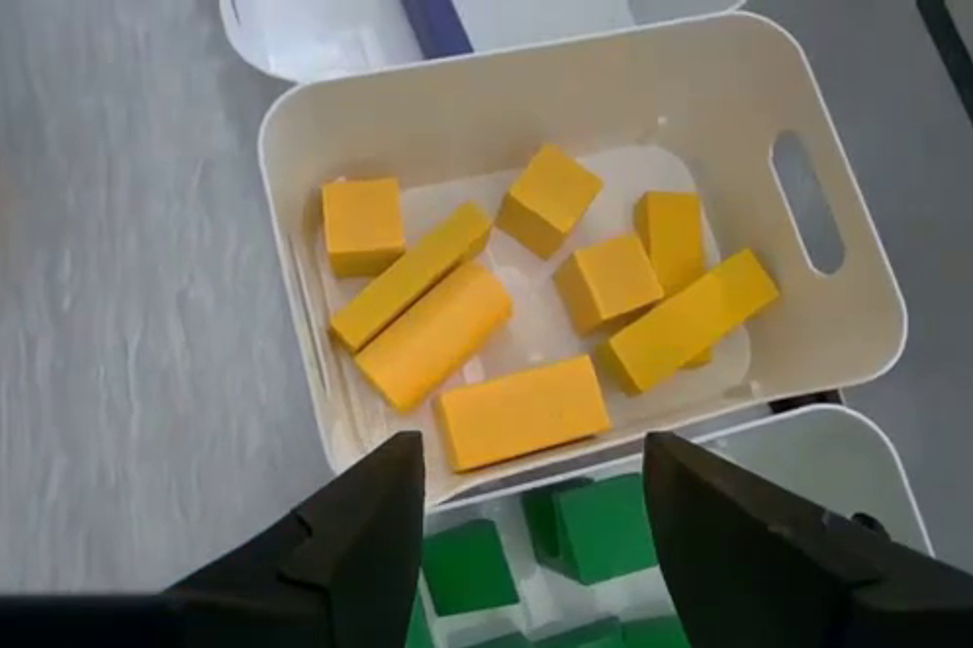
[request] In the end effector's frame, what's the up/down move from the current aim to the green bin at pixel [862, 480]? Give it in m.
[reply] down: 0.06
[request] can u tell if the green bin at pixel [862, 480] is left or right of gripper
[reply] right
[request] Along the approach vector, what's the offset from the TCP to the green bin at pixel [862, 480]? Give it in m. Number only.
[reply] 0.09
